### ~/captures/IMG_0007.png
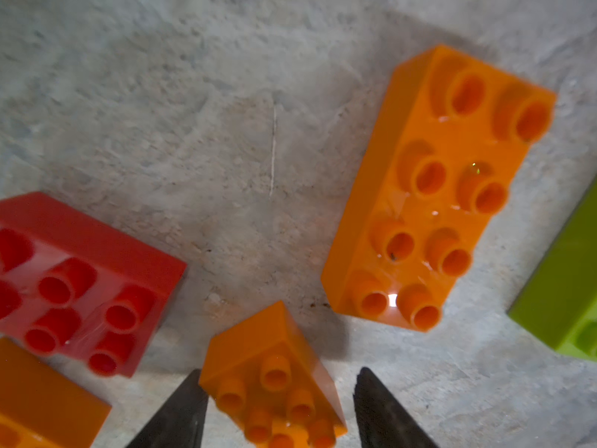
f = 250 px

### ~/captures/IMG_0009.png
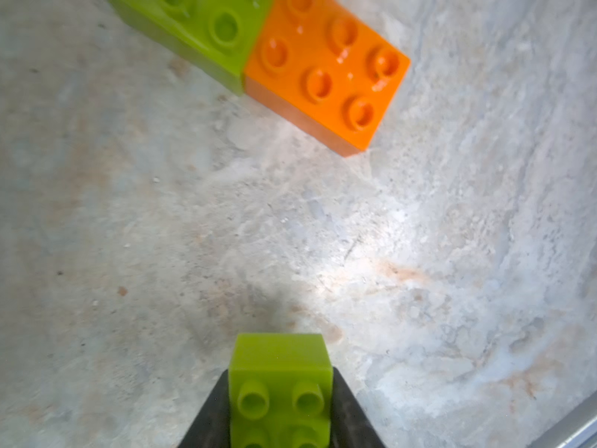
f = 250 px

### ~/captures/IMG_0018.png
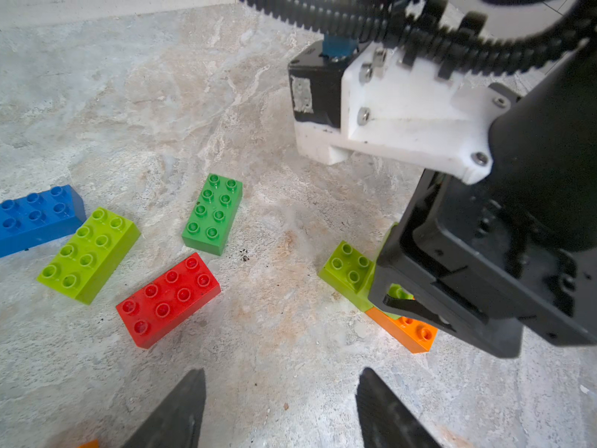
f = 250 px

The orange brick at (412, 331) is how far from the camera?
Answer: 18.5 centimetres
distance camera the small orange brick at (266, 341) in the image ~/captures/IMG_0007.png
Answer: 7.3 centimetres
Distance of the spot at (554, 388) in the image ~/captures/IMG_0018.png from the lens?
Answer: 20.5 centimetres
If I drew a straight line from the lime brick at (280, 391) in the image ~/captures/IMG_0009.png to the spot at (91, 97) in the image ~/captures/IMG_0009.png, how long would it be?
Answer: 11.2 centimetres
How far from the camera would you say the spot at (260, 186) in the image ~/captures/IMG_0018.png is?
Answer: 24.6 centimetres
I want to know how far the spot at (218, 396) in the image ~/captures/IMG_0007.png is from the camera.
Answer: 7.0 centimetres
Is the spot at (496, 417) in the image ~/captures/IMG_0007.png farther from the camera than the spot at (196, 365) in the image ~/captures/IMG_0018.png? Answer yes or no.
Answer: No
